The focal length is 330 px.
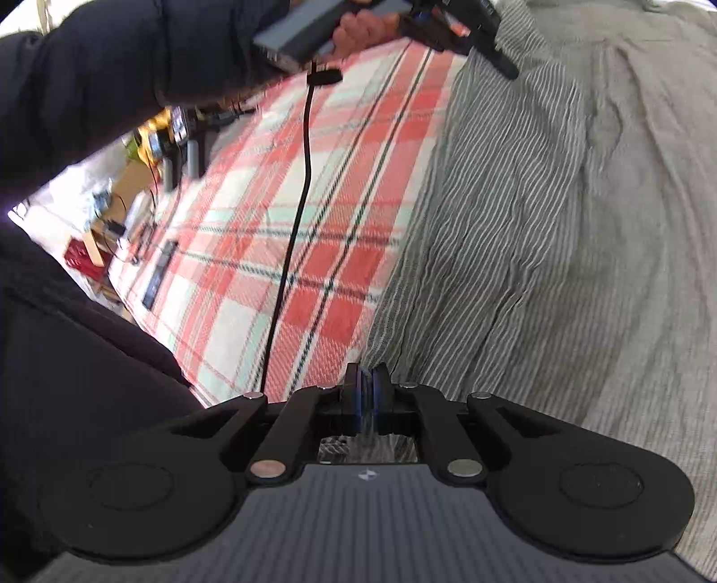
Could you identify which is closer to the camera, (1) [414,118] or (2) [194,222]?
(1) [414,118]

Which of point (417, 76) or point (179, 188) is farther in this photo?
point (179, 188)

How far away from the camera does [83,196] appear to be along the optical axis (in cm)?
105.8

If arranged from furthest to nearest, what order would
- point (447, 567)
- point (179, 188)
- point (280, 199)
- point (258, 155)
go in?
point (179, 188) → point (258, 155) → point (280, 199) → point (447, 567)

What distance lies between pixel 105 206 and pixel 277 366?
132.5 cm

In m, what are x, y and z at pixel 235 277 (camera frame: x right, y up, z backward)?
(-0.153, 0.016, -0.397)

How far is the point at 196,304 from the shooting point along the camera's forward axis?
0.437 meters

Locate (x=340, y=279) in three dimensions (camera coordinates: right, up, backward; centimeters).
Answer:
(-1.6, 1.0, -29.1)

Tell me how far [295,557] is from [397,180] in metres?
0.305

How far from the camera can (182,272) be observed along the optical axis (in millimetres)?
515

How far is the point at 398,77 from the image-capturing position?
385 millimetres

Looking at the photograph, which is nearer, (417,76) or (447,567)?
(447,567)

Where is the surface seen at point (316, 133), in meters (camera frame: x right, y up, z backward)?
(-0.060, 0.222, -0.438)

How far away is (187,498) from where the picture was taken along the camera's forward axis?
0.142ft

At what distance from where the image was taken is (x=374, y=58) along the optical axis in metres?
0.457

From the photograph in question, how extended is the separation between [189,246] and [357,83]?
396 mm

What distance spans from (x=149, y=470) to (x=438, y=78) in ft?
1.407

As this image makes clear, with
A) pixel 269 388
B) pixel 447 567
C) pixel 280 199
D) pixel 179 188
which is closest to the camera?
pixel 447 567

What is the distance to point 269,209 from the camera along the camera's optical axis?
41.6cm

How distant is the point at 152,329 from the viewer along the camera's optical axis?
0.517 meters

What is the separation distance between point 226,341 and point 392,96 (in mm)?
357

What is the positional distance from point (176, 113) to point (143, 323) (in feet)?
1.663

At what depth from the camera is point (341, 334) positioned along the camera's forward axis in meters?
0.268
